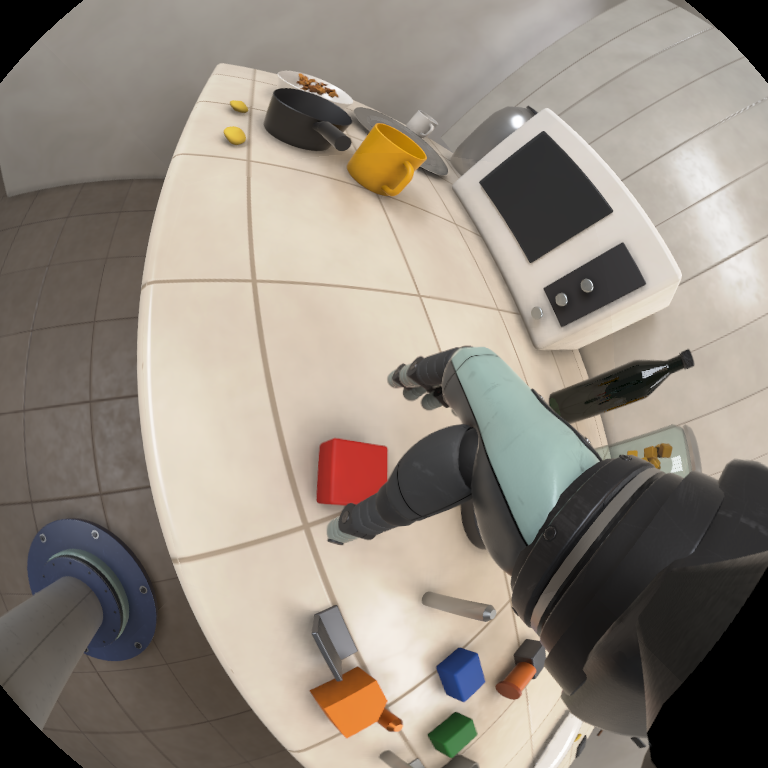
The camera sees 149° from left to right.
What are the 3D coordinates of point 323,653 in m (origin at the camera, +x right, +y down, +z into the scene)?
(-0.043, 0.192, 0.144)

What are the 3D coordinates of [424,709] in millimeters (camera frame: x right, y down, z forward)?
(44, 356, 176)

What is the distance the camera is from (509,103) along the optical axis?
79.5 centimetres

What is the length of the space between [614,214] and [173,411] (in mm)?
706

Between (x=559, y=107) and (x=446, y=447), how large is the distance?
142.7 centimetres

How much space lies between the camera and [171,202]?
210 mm

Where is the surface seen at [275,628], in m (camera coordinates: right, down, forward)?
(-0.081, 0.183, 0.156)

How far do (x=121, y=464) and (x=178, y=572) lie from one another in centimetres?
84.3

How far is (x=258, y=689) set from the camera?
0.400 ft

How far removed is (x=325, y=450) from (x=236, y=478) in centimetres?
7.2

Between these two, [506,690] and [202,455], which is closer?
[202,455]

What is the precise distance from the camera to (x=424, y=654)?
208mm

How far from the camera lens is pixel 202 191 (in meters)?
0.236

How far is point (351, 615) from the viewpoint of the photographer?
0.192m

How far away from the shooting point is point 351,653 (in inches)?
6.82

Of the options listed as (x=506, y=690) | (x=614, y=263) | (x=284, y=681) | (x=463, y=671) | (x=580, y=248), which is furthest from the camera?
(x=580, y=248)

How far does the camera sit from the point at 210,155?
0.254 metres

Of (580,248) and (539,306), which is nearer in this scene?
(580,248)

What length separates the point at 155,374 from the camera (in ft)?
0.564

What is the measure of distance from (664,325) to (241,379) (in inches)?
41.84

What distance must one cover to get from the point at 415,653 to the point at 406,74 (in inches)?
72.83

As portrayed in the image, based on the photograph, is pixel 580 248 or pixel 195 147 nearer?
pixel 195 147

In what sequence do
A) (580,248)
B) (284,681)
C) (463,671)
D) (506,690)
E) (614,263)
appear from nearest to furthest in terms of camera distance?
(284,681), (463,671), (506,690), (614,263), (580,248)
